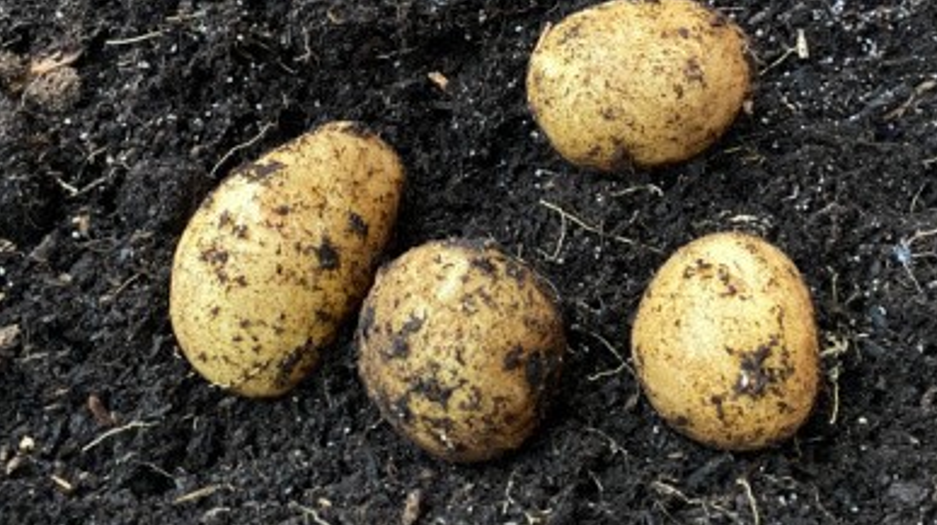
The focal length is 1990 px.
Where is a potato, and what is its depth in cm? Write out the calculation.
Position in the image: (284, 257)
Edge pixels: (204, 376), (369, 134)
Apparent size = √((369 - 204)² + (376 - 134)²) = 293 px
Real size ≈ 9.1 cm
Distance from the camera = focal length × real size / apparent size = 1990 × 9.1 / 293 = 61.8 cm
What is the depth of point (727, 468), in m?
0.60
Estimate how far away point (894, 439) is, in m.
0.61
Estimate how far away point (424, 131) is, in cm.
69.2
